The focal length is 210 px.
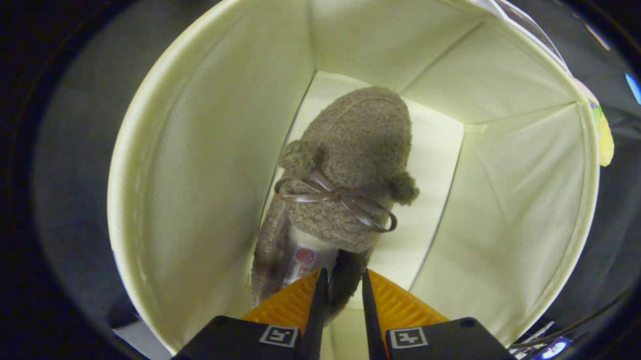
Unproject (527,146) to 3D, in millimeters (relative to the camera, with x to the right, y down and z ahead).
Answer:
(157, -35, 104)

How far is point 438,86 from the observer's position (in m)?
0.145

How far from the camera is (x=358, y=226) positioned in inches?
4.69

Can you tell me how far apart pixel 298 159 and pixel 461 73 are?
0.444ft

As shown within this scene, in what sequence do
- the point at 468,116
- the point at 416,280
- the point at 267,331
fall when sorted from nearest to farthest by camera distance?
the point at 267,331
the point at 468,116
the point at 416,280

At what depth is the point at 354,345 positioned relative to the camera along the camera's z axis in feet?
0.457

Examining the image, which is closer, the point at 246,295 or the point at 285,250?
the point at 285,250

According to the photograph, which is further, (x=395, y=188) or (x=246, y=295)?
(x=246, y=295)

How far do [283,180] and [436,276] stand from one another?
180 millimetres

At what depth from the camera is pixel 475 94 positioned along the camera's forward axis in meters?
0.127

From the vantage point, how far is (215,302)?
11.8cm

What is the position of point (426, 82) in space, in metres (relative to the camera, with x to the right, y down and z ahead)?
(0.085, -0.097, 0.147)

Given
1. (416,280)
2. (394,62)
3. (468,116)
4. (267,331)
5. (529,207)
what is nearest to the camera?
(267,331)

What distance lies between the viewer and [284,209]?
0.130 metres

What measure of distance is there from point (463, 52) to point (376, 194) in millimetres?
123

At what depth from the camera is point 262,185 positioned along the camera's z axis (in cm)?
18.2

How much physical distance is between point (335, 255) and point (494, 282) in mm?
125

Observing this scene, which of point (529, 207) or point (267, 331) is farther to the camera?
point (529, 207)

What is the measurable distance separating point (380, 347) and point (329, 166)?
111 millimetres

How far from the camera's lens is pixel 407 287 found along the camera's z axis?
0.201 m

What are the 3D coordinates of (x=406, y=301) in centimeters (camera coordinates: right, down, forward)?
(4.1, 7.1, 8.5)

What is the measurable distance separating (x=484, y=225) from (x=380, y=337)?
0.464 feet

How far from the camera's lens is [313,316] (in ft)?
0.251
